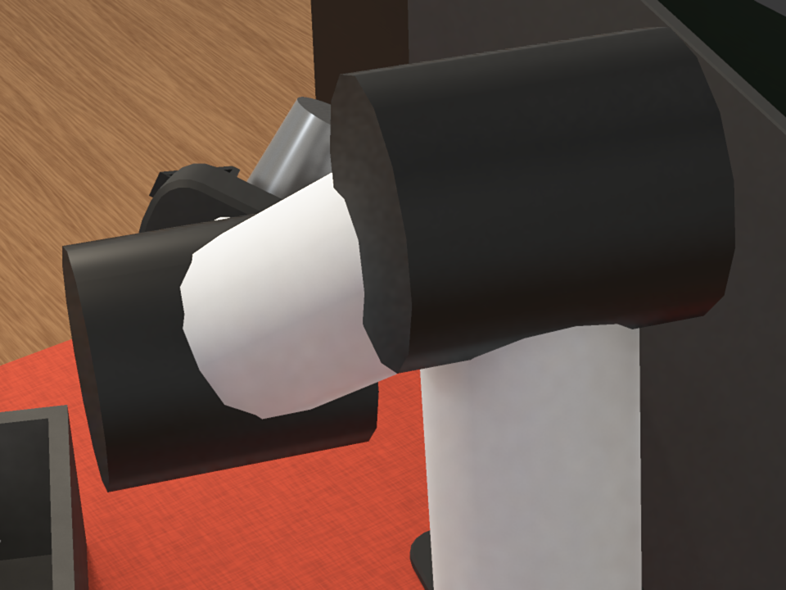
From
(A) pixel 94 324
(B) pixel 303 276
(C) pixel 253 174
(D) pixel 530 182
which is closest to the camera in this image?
(D) pixel 530 182

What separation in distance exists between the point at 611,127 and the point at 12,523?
84.3cm

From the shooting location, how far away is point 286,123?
1.087 meters

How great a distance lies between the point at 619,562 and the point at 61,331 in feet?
8.602

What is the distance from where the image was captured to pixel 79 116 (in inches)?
152.45

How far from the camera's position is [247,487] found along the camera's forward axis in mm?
1479

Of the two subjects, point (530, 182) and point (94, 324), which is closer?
point (530, 182)

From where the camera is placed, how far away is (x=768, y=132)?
94.1 cm

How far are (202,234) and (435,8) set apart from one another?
57.7 cm

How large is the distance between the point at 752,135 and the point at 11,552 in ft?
2.218

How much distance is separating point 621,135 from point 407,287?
0.276 ft

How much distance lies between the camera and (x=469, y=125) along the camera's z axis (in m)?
0.643

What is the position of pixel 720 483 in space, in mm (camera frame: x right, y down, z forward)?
(173, 99, 1076)

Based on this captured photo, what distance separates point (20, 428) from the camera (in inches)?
53.27

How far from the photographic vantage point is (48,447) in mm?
1365

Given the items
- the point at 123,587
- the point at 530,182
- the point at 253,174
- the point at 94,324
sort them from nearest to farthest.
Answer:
the point at 530,182, the point at 94,324, the point at 253,174, the point at 123,587

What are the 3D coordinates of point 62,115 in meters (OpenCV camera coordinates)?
(-0.629, -0.341, 3.876)

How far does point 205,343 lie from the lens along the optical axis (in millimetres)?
781

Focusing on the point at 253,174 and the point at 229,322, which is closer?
the point at 229,322

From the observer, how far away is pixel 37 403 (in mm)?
1570

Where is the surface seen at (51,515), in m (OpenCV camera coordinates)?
(-0.212, 0.137, 1.269)

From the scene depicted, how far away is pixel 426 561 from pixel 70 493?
0.842 ft
